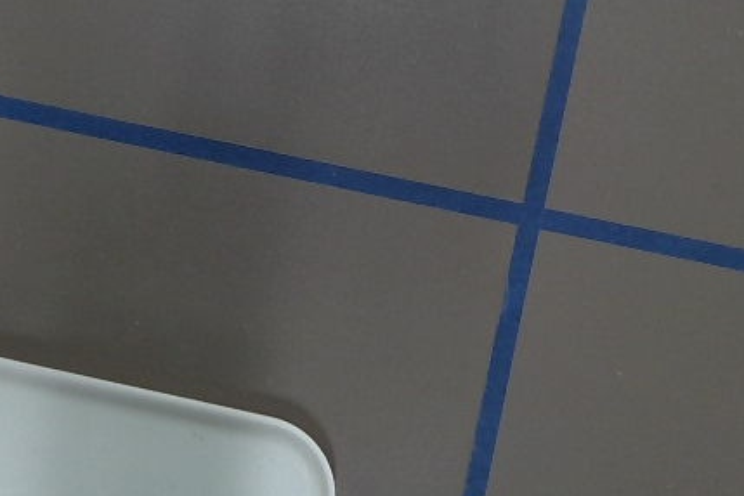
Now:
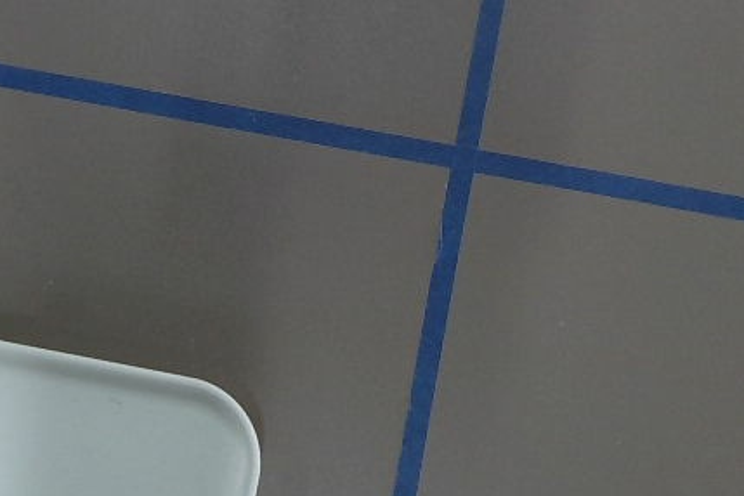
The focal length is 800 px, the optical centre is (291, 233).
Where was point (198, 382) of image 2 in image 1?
[279, 422]
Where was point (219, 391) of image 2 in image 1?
[299, 431]
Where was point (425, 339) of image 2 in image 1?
[490, 385]
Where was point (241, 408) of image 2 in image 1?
[319, 448]
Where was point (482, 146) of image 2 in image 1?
[550, 205]
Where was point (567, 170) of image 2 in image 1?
[628, 230]
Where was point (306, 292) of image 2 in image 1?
[378, 338]
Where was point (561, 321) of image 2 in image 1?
[617, 372]
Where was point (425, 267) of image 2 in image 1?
[492, 318]
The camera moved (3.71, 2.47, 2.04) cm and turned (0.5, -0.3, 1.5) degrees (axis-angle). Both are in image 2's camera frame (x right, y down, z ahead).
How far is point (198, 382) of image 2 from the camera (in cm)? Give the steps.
Match in image 1: (279, 422)
Lens distortion: small
Without the rotation = (279, 422) rotated by (-0.5, 0.3, -1.5) degrees = (288, 430)
Shift in x = 288 - 198 = 90 px
Pixels from centre = 288 - 291 = -3 px
Depth = (focal length * move right - pixels from centre * move ahead) / shift = (800 * 3.71 - (-3) * 2.04) / 90 = (2968 - (-6.12)) / 90 = 2974.12 / 90 = 33.0 cm
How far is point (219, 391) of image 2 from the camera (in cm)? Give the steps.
Match in image 1: (299, 431)
Lens distortion: small
Without the rotation = (299, 431) rotated by (-0.5, 0.3, -1.5) degrees = (308, 438)
Shift in x = 308 - 219 = 89 px
Pixels from centre = 308 - 291 = 17 px
Depth = (focal length * move right - pixels from centre * move ahead) / shift = (800 * 3.71 - 17 * 2.04) / 89 = (2968 - 34.68) / 89 = 2933.32 / 89 = 33.0 cm
